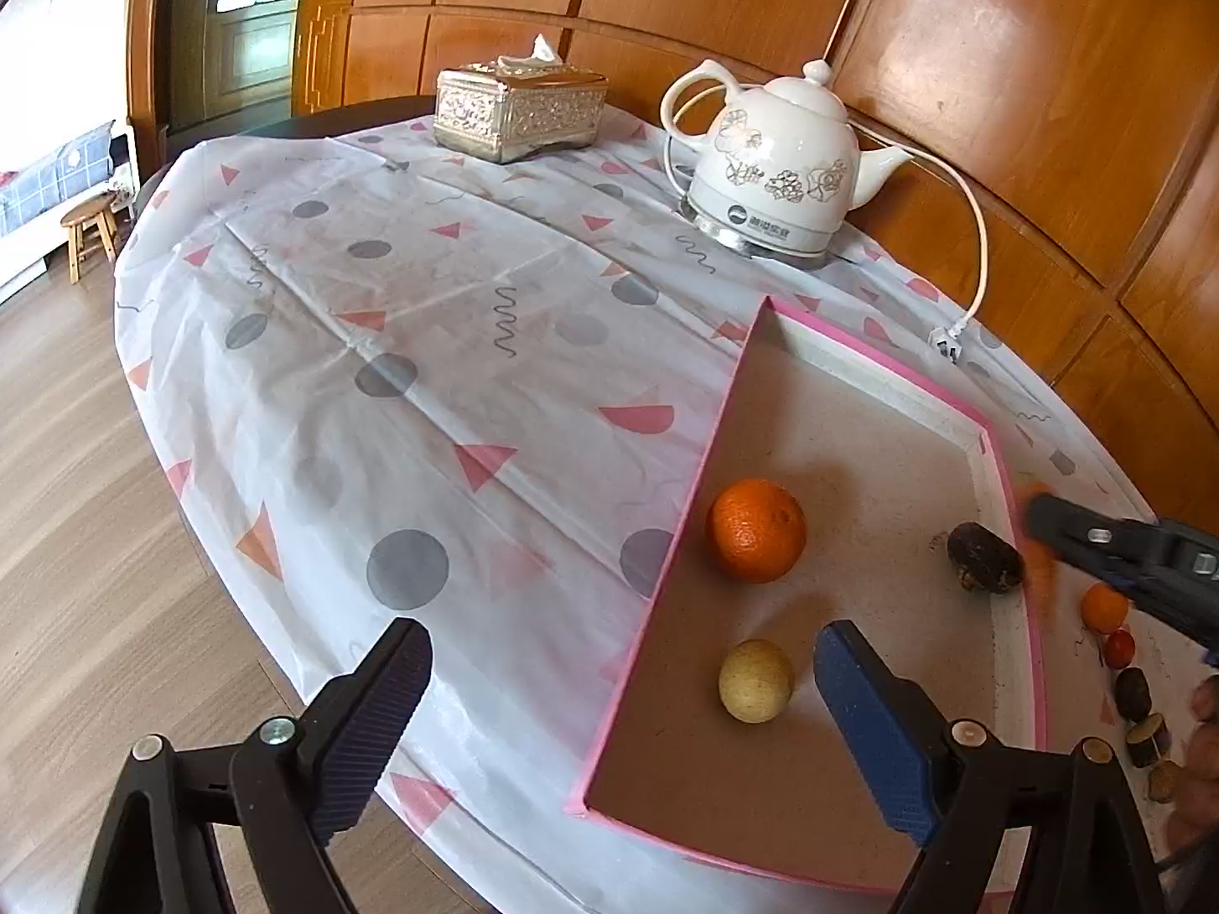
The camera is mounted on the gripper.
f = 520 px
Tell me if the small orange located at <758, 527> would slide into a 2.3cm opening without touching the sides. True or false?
false
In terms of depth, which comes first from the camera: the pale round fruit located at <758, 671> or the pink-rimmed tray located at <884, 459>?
the pale round fruit
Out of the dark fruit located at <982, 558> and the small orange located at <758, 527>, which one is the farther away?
the dark fruit
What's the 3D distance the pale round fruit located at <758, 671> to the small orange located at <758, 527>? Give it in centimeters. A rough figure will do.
about 5cm
